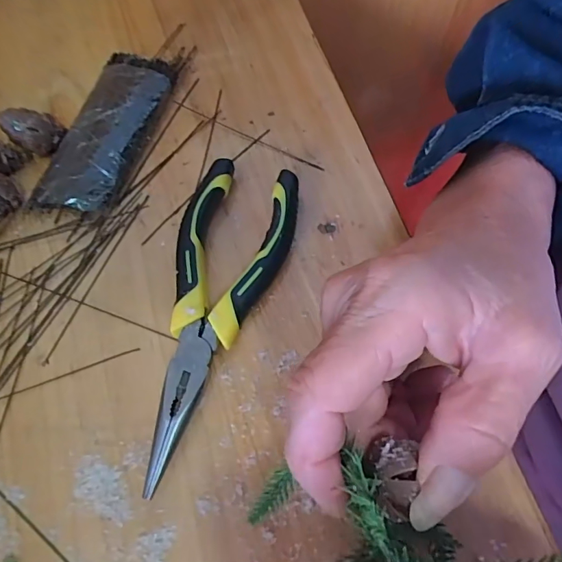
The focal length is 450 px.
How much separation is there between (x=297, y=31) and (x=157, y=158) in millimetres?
130

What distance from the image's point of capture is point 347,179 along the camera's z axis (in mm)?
252

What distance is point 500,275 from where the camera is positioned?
0.141 m

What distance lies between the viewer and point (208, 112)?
10.53 inches

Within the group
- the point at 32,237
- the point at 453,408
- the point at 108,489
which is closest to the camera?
the point at 453,408

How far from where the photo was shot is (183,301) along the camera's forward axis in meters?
0.206

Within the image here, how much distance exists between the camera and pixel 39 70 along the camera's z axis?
0.283m

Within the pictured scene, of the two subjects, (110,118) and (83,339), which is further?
(110,118)

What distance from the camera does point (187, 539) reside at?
182mm

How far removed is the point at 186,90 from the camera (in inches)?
10.83

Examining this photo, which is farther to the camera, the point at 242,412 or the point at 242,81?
the point at 242,81

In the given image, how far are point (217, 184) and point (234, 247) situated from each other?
0.034 meters

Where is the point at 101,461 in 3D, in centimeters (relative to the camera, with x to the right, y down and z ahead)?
(-7.7, 7.8, 19.3)

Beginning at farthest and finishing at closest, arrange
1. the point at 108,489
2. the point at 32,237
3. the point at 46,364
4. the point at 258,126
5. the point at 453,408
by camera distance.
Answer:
the point at 258,126
the point at 32,237
the point at 46,364
the point at 108,489
the point at 453,408

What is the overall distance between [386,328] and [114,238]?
16.4 centimetres

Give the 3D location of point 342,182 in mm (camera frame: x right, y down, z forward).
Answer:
(35, -55, 251)

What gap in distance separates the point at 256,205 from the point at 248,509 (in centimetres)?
14.8

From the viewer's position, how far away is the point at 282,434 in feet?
0.652

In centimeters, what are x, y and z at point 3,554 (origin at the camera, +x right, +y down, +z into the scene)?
(-11.1, 11.0, 18.0)

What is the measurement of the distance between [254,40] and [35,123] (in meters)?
0.146

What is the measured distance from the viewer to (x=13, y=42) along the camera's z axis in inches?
11.48

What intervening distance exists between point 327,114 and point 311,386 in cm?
19.2

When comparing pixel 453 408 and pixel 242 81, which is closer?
pixel 453 408
